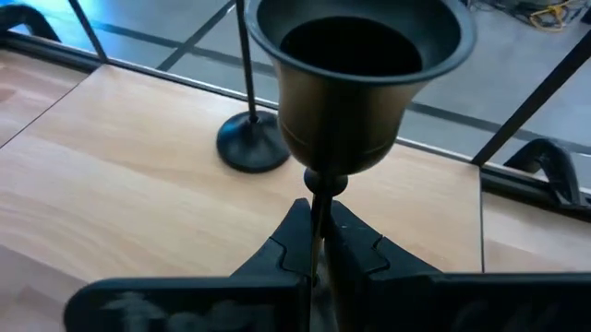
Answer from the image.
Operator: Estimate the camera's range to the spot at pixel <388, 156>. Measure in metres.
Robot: around 0.272 metres
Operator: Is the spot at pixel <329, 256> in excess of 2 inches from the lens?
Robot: yes
